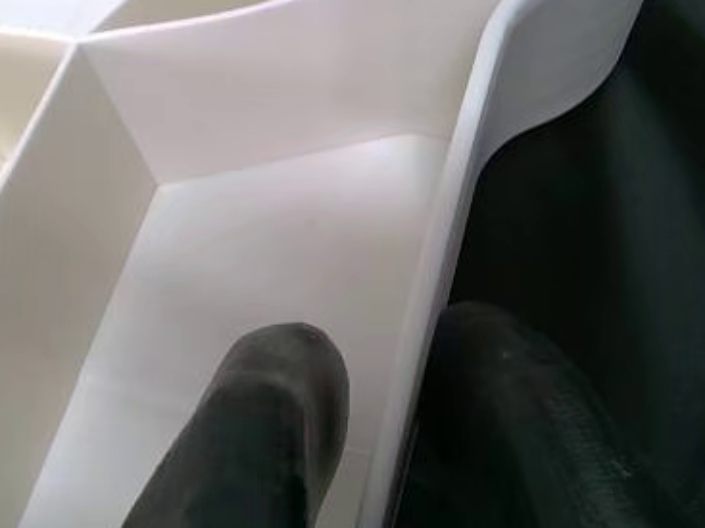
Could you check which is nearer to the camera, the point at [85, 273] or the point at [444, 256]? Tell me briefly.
the point at [444, 256]
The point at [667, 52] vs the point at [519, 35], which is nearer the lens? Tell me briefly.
Should be the point at [519, 35].
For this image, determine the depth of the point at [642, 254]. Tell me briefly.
Maybe 12.1 centimetres.
